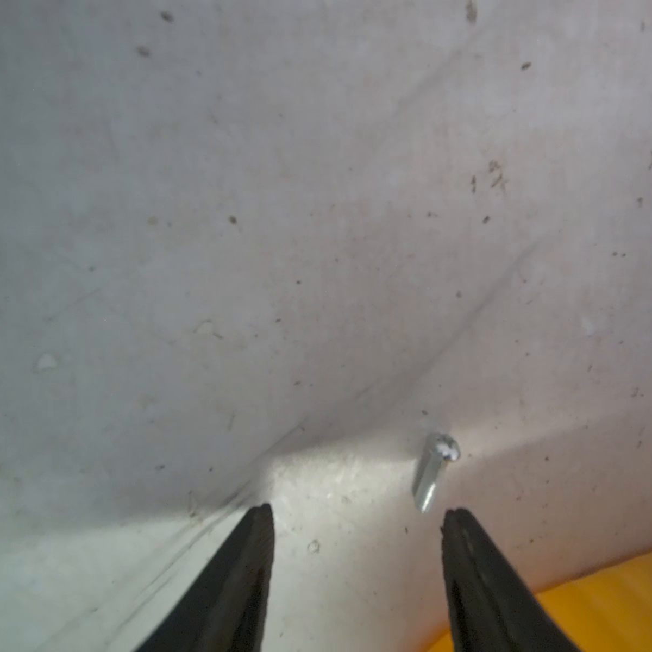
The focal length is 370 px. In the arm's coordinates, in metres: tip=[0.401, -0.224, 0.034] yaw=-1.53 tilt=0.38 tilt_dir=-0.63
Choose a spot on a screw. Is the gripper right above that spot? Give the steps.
Screw: at (439, 449)
Spot straight below the gripper: (352, 496)
Offset right in the picture ≈ 0.026 m
Offset up in the picture ≈ 0.012 m
Picture right, in the arm's axes = (cos(yaw), sin(yaw)) = (cos(-1.53), sin(-1.53)) = (0.041, -0.999)
Picture up, in the arm's axes = (-sin(yaw), cos(yaw)) = (0.999, 0.041)
Move = offset right · picture right + offset up · picture up = 0.026 · (0.041, -0.999) + 0.012 · (0.999, 0.041) = (0.013, -0.025) m
Target = tip + move = (0.401, -0.224) + (0.013, -0.025) = (0.414, -0.249) m
Distance to move = √(0.013² + (-0.025)²) = 0.028 m
Lined up (within 0.02 m)? 0.028 ≥ 0.02, so no
